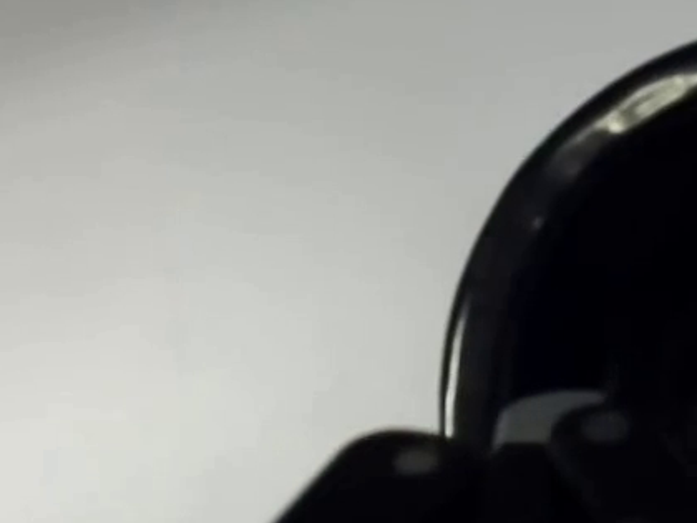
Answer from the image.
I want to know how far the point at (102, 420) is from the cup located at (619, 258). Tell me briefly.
Roughly 6.1 inches in a straight line.
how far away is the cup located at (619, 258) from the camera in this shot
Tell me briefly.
Estimated at 7.1 inches.
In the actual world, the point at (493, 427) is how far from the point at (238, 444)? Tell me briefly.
Best guess: 4.9 inches.
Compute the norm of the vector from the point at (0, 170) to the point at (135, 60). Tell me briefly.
Straight line: 1.7 inches.
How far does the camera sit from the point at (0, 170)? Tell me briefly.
Estimated at 12.7 inches.
